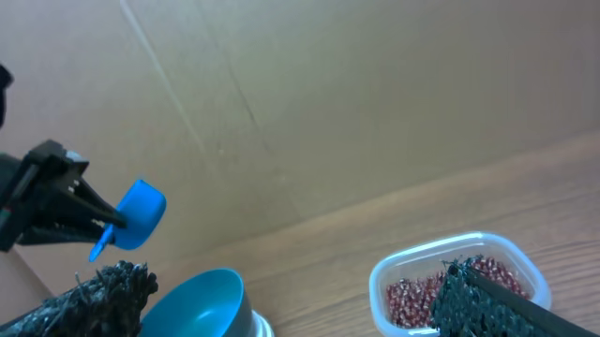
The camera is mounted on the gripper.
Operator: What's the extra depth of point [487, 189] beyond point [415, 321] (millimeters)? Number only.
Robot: 216
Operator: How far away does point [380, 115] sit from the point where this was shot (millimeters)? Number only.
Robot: 594
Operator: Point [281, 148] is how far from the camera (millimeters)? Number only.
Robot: 641
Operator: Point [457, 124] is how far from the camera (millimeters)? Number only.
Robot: 584
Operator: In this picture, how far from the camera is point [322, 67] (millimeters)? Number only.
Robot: 572
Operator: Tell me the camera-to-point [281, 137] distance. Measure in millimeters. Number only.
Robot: 632
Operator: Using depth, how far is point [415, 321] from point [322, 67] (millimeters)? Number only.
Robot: 440
